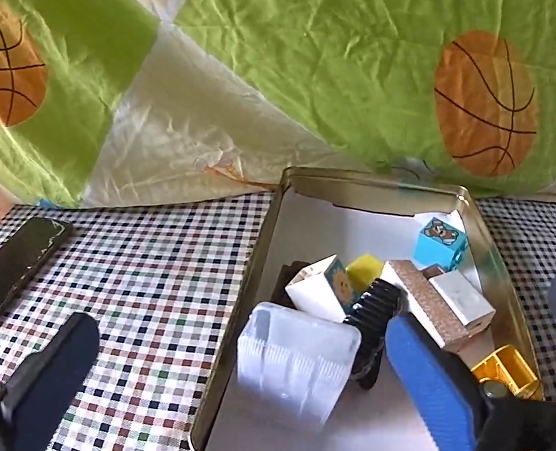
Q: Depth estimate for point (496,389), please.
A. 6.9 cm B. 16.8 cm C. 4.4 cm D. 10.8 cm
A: A
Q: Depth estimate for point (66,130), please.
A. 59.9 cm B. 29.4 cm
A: B
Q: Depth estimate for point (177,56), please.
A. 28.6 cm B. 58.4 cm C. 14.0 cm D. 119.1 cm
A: A
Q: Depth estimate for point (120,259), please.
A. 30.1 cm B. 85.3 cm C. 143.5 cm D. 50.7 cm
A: A
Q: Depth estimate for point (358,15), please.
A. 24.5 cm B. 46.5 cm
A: A
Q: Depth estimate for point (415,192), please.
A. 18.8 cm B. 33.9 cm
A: B
